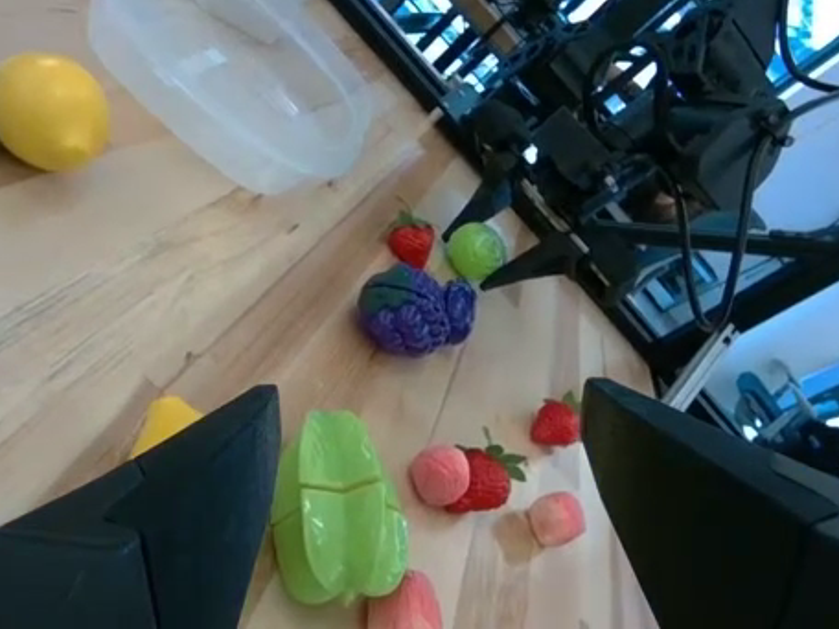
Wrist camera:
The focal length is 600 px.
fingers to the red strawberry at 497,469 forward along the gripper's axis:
16.8 centimeters
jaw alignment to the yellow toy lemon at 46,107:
Left: 13.3 centimeters / up: 4.9 centimeters
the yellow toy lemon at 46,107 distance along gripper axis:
13.7 centimeters
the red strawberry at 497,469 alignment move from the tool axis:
Right: 5.4 centimeters / down: 13.3 centimeters
